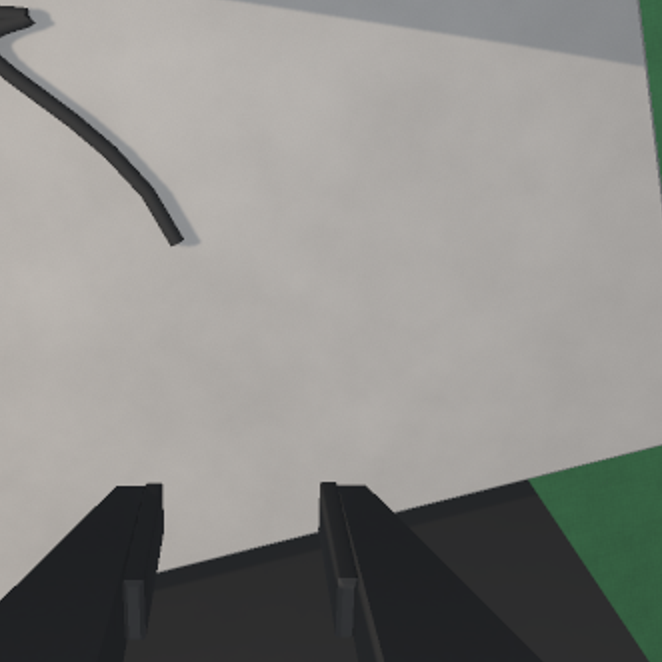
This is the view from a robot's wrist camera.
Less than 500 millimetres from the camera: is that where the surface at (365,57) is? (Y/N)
Y
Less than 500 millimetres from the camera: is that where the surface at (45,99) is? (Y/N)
Y
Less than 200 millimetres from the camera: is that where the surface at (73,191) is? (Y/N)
N
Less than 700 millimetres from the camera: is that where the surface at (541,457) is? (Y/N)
Y
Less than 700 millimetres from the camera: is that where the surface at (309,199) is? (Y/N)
Y
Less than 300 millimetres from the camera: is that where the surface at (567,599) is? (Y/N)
N
